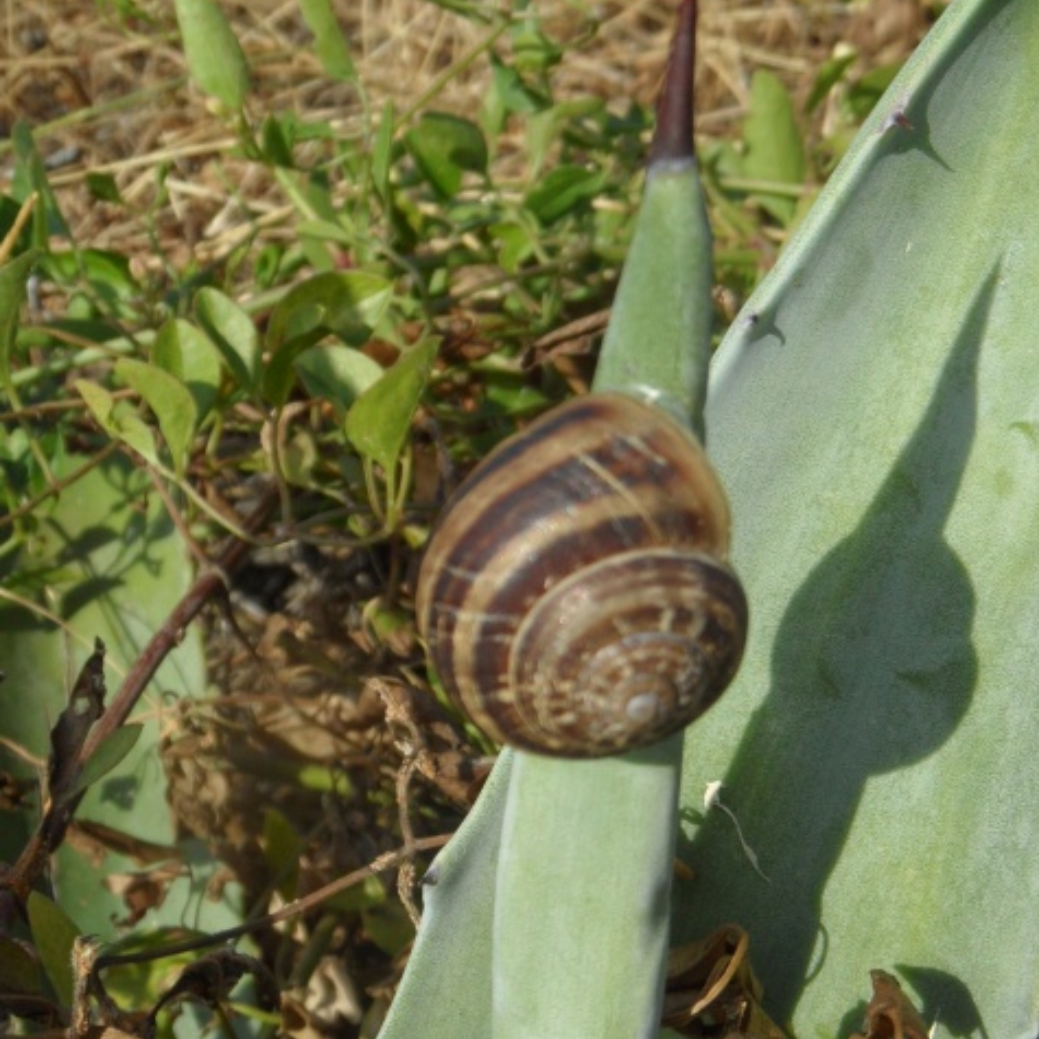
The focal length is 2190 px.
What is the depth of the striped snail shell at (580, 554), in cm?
20.2
